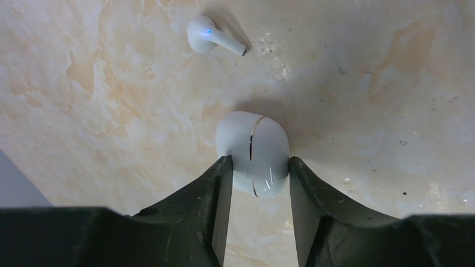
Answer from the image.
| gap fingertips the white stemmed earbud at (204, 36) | 7.4 cm |
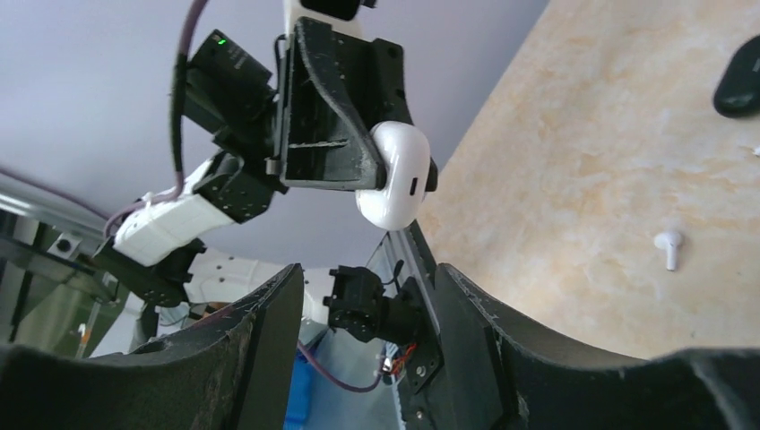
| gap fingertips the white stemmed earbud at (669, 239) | 27.1 cm |
